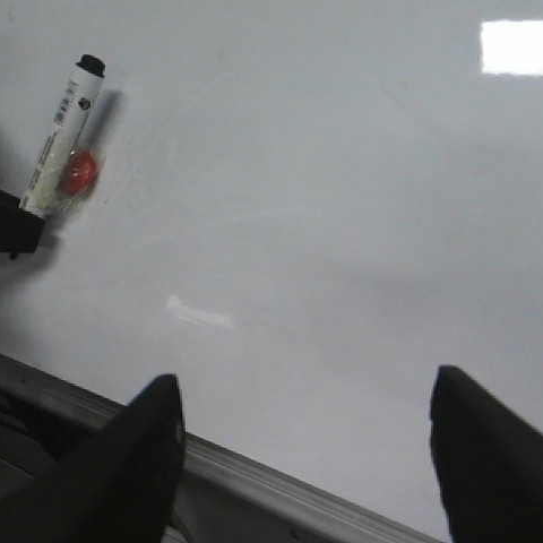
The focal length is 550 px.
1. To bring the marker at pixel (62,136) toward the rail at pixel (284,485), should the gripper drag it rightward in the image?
yes
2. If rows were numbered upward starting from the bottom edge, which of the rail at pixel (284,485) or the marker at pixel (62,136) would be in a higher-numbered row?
the marker
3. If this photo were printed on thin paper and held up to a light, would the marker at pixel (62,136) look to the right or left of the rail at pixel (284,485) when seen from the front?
left
